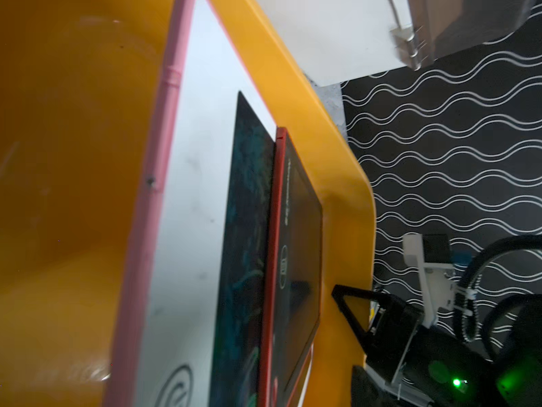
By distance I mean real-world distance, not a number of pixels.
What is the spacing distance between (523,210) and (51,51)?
58.6 cm

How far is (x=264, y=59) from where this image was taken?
135mm

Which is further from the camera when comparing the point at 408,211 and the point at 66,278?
the point at 408,211

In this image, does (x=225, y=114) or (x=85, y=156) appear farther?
(x=85, y=156)

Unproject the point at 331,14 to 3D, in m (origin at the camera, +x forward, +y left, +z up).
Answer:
(0.181, -0.050, 0.146)

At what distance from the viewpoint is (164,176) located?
0.06 m

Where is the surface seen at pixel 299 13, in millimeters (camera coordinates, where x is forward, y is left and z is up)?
(180, -24, 145)

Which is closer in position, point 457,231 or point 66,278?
point 66,278

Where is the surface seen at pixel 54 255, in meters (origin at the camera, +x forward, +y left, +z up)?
(0.116, 0.103, -0.023)

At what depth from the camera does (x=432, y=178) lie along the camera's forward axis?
1.380 ft

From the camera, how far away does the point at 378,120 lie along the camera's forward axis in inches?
17.55

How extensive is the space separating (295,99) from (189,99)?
112mm

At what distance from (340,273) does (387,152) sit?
0.966 feet

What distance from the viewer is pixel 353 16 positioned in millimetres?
181

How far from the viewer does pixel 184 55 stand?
64 mm

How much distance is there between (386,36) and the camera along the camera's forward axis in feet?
0.64

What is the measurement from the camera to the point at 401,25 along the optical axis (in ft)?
0.59

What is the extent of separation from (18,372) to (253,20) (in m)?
0.19

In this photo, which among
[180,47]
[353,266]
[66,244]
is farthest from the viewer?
[353,266]

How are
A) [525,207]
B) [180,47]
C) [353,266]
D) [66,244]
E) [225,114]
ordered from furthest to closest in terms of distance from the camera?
[525,207] > [353,266] > [66,244] > [225,114] > [180,47]

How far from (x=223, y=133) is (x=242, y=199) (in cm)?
2.6

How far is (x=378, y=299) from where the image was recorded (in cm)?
26.2

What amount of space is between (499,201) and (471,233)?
7.0 cm
